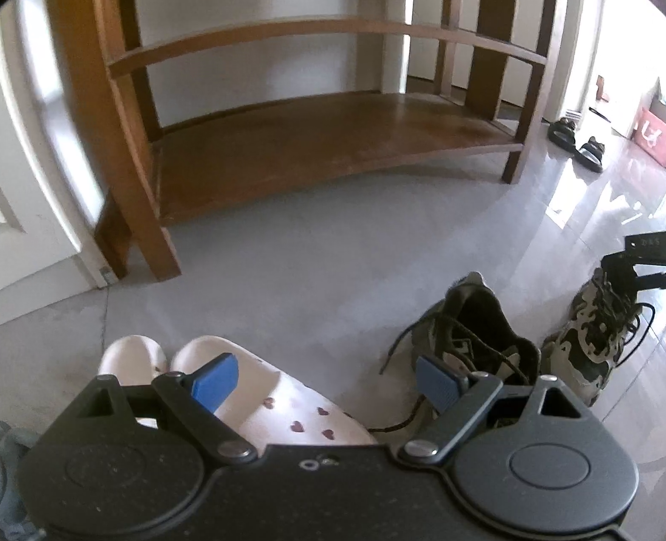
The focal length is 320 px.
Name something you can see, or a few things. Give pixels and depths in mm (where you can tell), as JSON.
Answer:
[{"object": "camo-patterned sneaker", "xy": [594, 337]}, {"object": "pink bag", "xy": [653, 135]}, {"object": "dark lace-up sneaker", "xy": [475, 328]}, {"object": "brown wooden shoe rack", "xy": [326, 137], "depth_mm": 437}]

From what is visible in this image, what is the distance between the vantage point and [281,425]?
194 mm

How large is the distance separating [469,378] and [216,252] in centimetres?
38.5

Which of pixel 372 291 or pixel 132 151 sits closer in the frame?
pixel 132 151

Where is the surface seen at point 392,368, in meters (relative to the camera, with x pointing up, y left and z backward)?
(-0.099, -0.061, -0.307)

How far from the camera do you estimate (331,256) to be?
41.0 centimetres

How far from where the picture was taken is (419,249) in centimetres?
42.1

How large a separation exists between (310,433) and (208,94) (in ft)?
2.083

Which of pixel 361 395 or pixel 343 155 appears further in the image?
pixel 343 155

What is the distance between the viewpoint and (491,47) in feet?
1.001

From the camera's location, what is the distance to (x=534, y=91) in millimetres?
404

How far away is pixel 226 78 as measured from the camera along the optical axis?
53.5 centimetres

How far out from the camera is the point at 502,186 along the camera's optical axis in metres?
0.543

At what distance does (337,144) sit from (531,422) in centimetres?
42.3

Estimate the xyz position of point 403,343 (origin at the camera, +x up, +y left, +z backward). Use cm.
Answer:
(-7.7, -7.5, -32.6)

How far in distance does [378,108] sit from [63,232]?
0.542 meters

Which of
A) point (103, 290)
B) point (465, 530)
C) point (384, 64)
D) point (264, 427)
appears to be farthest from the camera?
point (384, 64)

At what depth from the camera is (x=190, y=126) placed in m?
0.529
